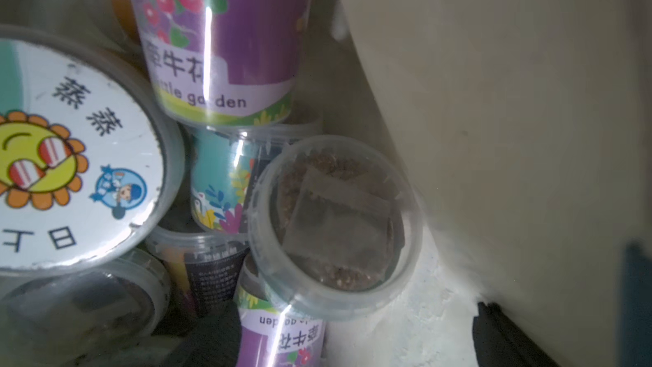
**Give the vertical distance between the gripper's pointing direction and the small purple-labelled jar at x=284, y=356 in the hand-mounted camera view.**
Down by 4.3 centimeters.

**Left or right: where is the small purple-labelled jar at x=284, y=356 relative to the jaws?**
Left.

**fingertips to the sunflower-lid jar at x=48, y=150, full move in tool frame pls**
Left by 11.5 centimeters, up by 4.6 centimeters and forward by 3.0 centimeters.

